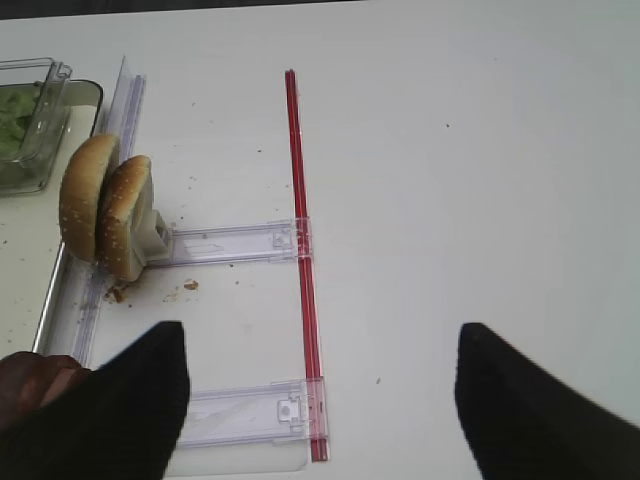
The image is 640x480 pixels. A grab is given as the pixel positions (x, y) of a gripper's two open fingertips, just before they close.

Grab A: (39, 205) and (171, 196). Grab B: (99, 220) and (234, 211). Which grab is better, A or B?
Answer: A

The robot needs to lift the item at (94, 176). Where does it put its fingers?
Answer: [[60, 180], [165, 205]]

